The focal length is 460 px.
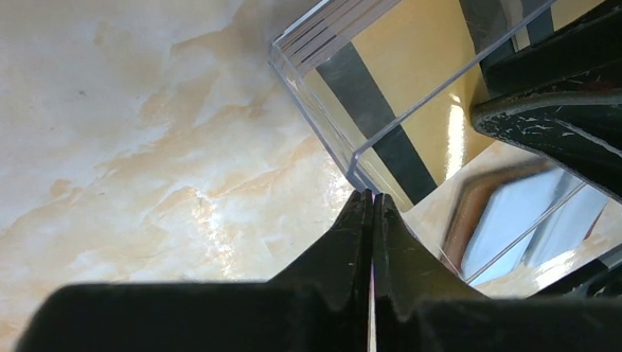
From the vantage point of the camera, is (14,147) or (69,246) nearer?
(14,147)

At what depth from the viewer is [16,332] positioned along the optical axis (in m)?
0.182

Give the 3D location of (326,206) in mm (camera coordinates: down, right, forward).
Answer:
(13, 8, 206)

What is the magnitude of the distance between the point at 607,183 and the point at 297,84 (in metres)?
0.109

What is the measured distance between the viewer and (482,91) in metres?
0.164

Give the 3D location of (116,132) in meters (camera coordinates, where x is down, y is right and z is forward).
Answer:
(-0.014, -0.058, 0.146)

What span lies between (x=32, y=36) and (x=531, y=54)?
0.149 m

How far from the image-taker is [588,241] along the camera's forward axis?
36.6 centimetres

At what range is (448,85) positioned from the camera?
0.153 m

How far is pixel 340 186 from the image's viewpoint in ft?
0.660

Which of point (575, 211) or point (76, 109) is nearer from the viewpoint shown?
point (76, 109)

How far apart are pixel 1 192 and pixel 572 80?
6.74 inches

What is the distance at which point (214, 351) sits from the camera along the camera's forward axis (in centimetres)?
3.2

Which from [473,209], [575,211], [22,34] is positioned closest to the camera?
[22,34]

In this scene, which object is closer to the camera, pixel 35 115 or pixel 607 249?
pixel 35 115

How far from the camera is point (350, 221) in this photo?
0.114 meters

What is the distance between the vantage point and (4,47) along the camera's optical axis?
0.121m

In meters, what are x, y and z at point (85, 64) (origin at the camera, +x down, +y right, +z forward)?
(-0.030, -0.060, 0.130)

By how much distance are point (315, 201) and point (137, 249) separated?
7.1 centimetres

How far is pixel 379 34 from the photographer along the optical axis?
0.129 metres

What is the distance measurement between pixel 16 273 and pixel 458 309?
0.564 feet

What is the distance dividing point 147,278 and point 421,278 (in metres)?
0.140

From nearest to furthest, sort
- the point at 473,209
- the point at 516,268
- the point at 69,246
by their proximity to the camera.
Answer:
the point at 69,246, the point at 473,209, the point at 516,268
